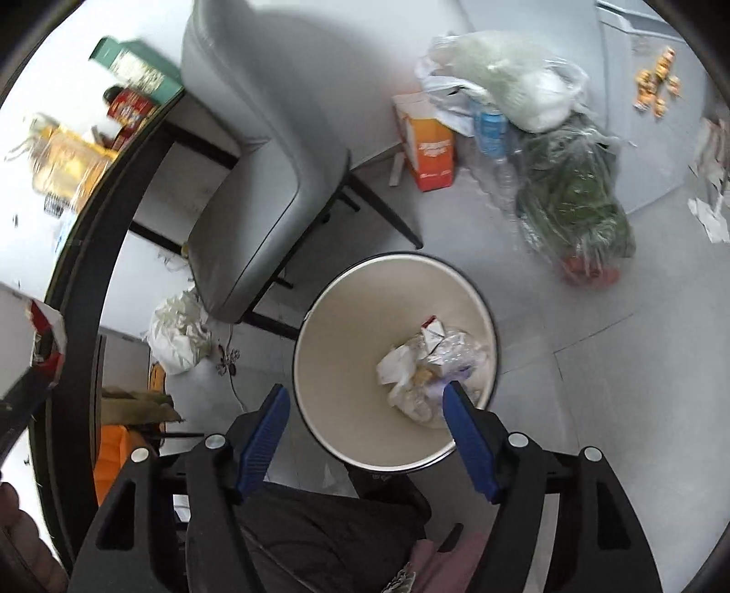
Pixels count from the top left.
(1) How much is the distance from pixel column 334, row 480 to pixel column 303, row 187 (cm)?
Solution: Straight line: 78.5 centimetres.
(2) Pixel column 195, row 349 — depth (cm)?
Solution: 117.3 centimetres or so.
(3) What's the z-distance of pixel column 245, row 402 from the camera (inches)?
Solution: 39.4 inches from the camera.
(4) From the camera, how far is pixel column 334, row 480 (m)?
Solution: Close to 0.741 metres.
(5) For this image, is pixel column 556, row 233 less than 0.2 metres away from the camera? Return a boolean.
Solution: False
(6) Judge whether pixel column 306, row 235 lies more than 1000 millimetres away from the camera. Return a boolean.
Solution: False
